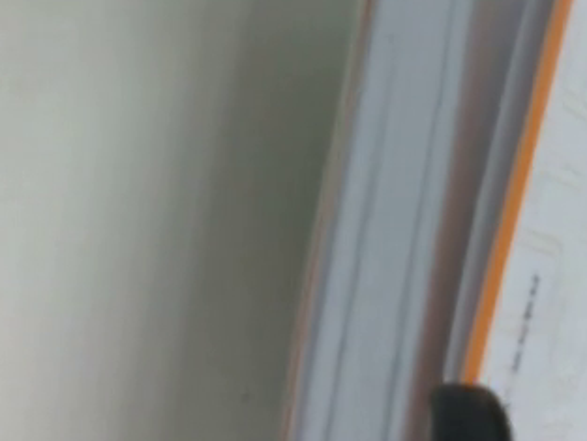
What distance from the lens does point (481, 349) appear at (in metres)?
0.16

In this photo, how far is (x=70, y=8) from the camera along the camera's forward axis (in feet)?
0.55

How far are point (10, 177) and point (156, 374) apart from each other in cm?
5.4

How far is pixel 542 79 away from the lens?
16.0cm

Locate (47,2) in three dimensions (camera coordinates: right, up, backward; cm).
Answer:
(-3.6, 3.2, -16.5)

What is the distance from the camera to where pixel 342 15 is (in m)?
0.24

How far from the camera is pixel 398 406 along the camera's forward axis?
160 millimetres

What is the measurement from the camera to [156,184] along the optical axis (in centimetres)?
19.4

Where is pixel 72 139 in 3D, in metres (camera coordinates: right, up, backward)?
(-0.034, 0.012, -0.174)

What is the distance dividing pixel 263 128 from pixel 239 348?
4.4 centimetres

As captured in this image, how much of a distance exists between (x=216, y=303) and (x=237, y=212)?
0.058 feet

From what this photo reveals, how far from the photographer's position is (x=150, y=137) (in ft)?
0.63

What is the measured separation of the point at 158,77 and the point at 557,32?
0.07 meters

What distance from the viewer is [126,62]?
7.16 inches

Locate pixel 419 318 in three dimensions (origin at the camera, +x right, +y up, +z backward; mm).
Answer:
(18, -14, -159)

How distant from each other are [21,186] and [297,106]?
0.08 meters

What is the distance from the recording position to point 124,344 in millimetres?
193

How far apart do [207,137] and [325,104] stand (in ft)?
0.15
